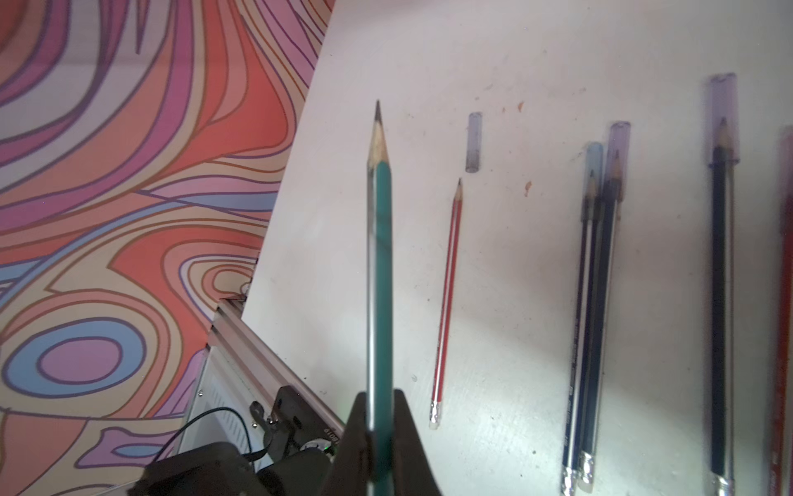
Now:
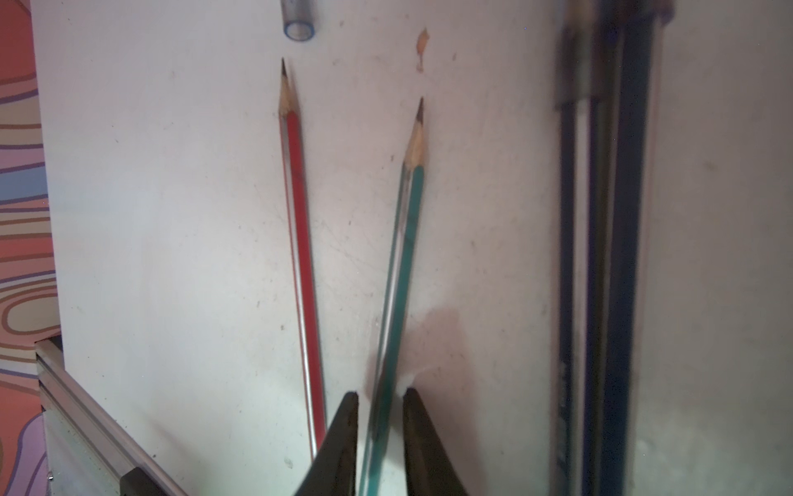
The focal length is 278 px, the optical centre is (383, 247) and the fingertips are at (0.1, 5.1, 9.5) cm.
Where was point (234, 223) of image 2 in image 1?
[411, 244]
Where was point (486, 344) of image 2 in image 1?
[542, 313]
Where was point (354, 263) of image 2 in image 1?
[479, 271]
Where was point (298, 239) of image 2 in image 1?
[452, 257]
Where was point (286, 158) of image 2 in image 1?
[453, 219]
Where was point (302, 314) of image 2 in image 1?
[445, 293]
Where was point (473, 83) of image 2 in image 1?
[548, 205]
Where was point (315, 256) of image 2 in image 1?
[457, 266]
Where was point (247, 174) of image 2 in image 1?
[424, 221]
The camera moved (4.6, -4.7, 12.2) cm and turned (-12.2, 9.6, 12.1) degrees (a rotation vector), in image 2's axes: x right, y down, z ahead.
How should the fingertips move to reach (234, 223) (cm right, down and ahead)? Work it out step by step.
In image 1: (411, 244)
Lens distortion: small
Corrected for the turn = (411, 244) rotated by (12.2, -9.6, -12.1) degrees = (357, 183)
Shift in x = 357 - 234 = 123 px
Pixels from centre = 357 - 383 = -26 px
Depth = (focal length * move right - pixels from centre * move ahead) / shift = (278 * 4.6 - (-26) * 12.2) / 123 = (1278.8 - (-317.2)) / 123 = 1596 / 123 = 13.0 cm
Right of the camera = (x - centre x) * depth / focal length = (234 - 383) * 13.0 / 278 = -7.0 cm
Down from the camera = (y - centre y) * depth / focal length = (223 - 247) * 13.0 / 278 = -1.1 cm
From the fingertips = (right, down, depth) - fingertips = (-7.0, -1.1, 13.0) - (0.1, 5.1, 9.5) = (-7.1, -6.2, 3.5) cm
Between the fingers? no
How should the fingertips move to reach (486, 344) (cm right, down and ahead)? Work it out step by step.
In image 1: (542, 313)
Lens distortion: small
Corrected for the turn = (542, 313) rotated by (12.2, -9.6, -12.1) degrees = (487, 223)
Shift in y = 223 - 344 = -121 px
Pixels from centre = 223 - 247 = -24 px
Depth = (focal length * move down - pixels from centre * move ahead) / shift = (278 * (-4.7) - (-24) * 12.2) / (-121) = (-1306.6 - (-292.8)) / (-121) = -1013.8 / (-121) = 8.4 cm
Right of the camera ≈ 3.1 cm
Down from the camera ≈ 2.7 cm
From the fingertips = (right, down, depth) - fingertips = (3.1, 2.7, 8.4) - (0.1, 5.1, 9.5) = (3.0, -2.4, -1.1) cm
Between the fingers? no
